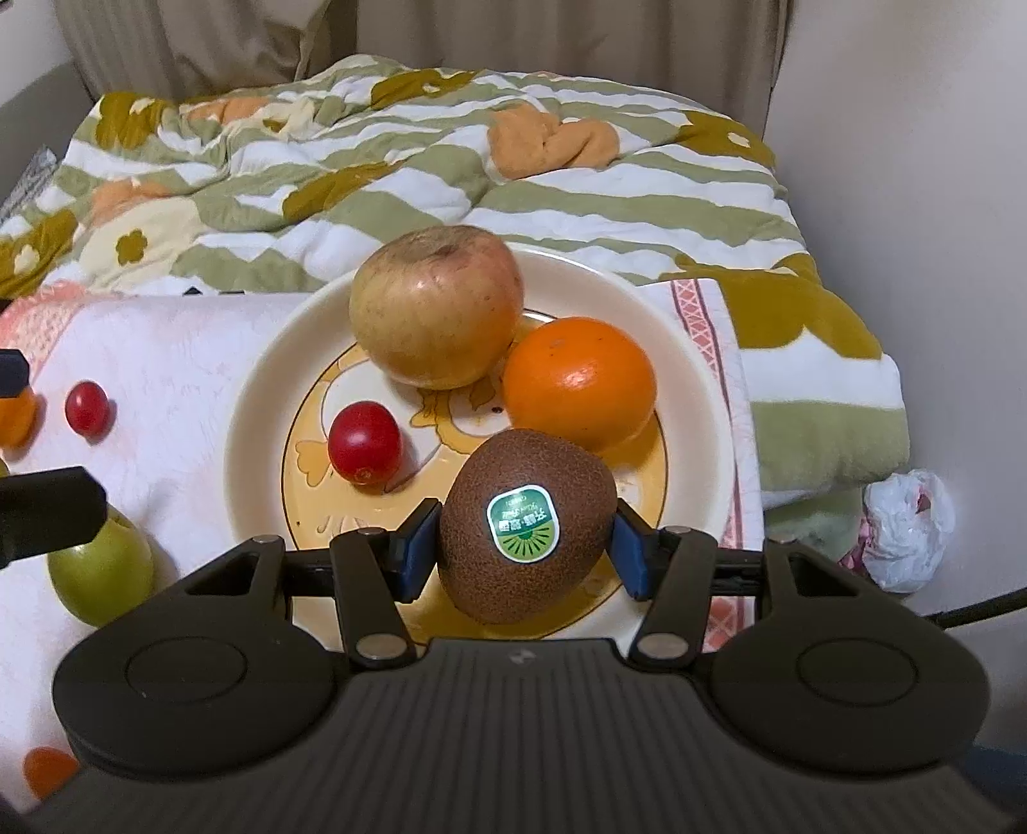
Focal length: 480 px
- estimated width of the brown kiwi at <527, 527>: 4.3 centimeters
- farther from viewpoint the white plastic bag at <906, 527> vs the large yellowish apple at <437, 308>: The white plastic bag
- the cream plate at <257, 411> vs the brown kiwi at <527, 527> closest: The brown kiwi
